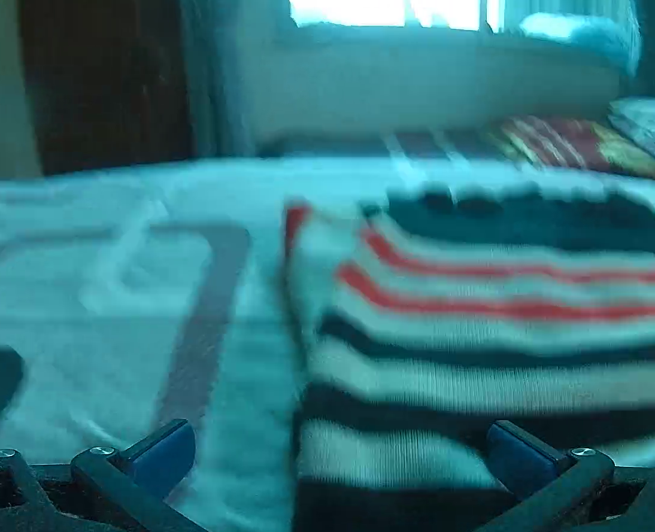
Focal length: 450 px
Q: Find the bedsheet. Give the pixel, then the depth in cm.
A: (72, 274), 27.4 cm
